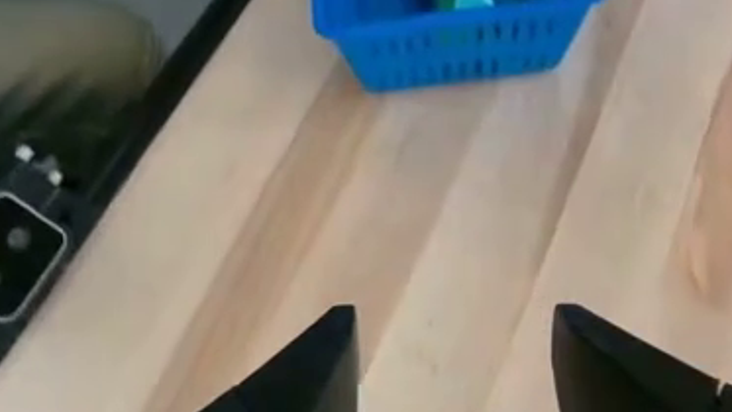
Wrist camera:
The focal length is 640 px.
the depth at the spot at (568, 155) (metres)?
Looks like 0.266 m.
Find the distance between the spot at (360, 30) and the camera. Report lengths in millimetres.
Approximately 249 mm.
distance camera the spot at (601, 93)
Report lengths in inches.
The camera is 10.9 in from the spot at (601, 93).
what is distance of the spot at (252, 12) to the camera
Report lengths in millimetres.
Close to 336 mm.
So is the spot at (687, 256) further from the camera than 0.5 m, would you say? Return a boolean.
false
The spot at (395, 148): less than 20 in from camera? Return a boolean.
true
